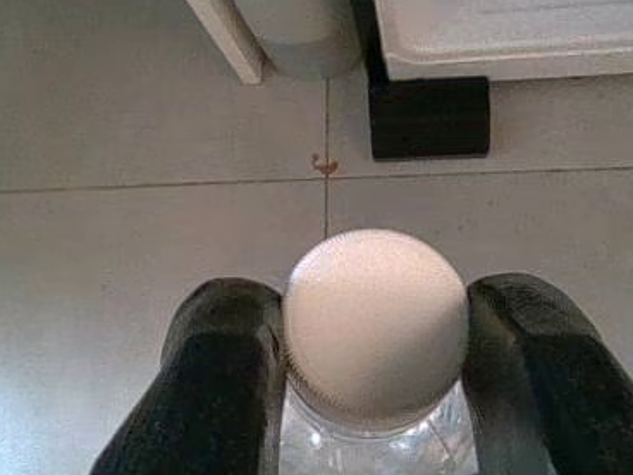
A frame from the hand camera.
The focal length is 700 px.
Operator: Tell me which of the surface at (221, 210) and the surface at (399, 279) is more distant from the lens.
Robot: The surface at (221, 210).
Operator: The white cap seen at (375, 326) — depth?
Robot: About 9.1cm.
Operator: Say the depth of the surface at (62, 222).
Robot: About 73.6cm.
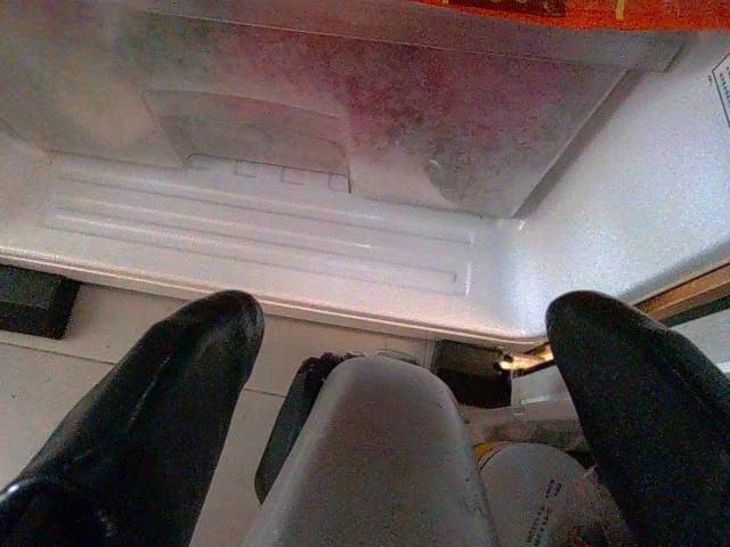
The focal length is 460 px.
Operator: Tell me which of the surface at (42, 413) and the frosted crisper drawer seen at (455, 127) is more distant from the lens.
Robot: The surface at (42, 413).
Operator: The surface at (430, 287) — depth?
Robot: About 43.8cm.
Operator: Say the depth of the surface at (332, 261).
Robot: About 44.4cm.
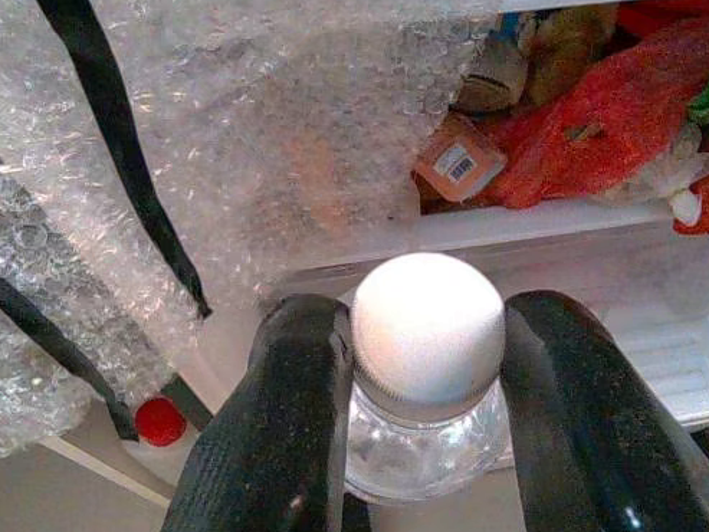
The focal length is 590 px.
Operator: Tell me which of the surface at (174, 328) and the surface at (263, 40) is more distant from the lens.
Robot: The surface at (174, 328).
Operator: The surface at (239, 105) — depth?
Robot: About 20.2cm.
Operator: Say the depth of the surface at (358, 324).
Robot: About 9.4cm.
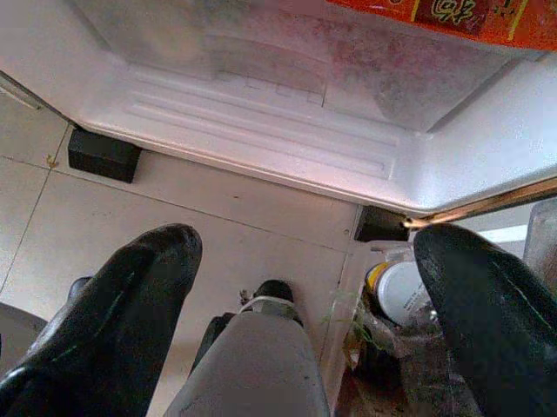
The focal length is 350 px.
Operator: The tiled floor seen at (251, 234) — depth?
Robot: About 62.1cm.
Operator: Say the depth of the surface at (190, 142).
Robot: About 54.7cm.
